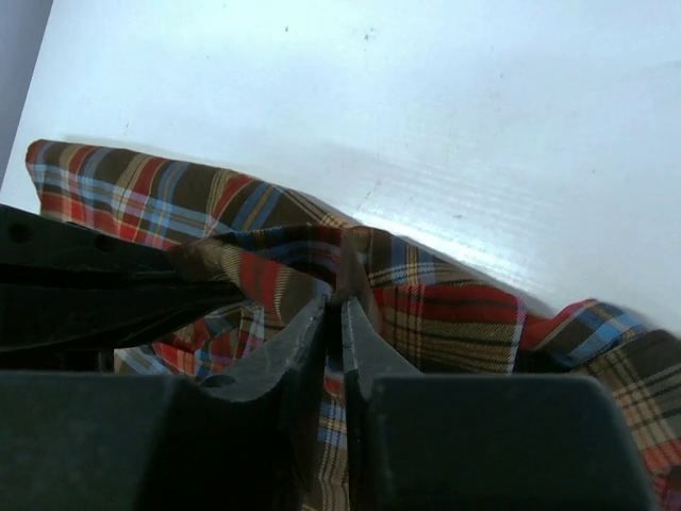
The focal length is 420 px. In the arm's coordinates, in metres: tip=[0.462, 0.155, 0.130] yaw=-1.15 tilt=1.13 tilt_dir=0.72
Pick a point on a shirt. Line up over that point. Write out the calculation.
Shirt: pixel (447, 319)
Where the gripper would land: (333, 306)
Error right in the picture ≈ 0.015 m
Error up in the picture ≈ -0.004 m
Picture right, in the arm's axes = (cos(yaw), sin(yaw)) = (cos(-1.15), sin(-1.15)) = (0.408, -0.913)
Picture up, in the arm's axes = (-sin(yaw), cos(yaw)) = (0.913, 0.408)
Move = error right × picture right + error up × picture up = 0.015 × (0.408, -0.913) + (-0.004) × (0.913, 0.408) = (0.002, -0.015) m
New position = tip + move = (0.462, 0.155) + (0.002, -0.015) = (0.464, 0.140) m
Length of the move = √(0.002² + (-0.015)²) = 0.015 m
Lined up already (within 0.02 m)? 0.015 < 0.02, so yes
